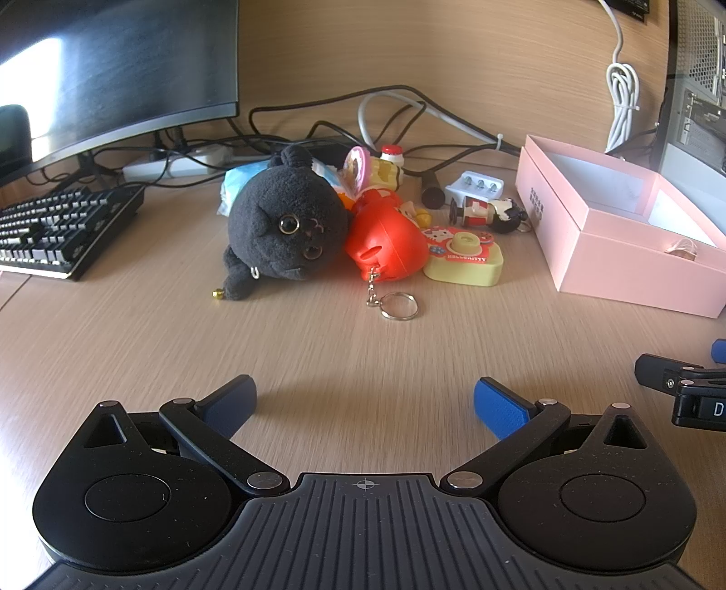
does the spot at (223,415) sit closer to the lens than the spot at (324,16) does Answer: Yep
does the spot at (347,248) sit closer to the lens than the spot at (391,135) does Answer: Yep
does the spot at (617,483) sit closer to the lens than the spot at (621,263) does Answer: Yep
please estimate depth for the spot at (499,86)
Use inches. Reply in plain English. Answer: Seen from the camera, the spot at (499,86) lies at a depth of 14.4in.
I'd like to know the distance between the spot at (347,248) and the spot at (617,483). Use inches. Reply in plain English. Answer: From the spot at (347,248) to the spot at (617,483) it is 7.2in.
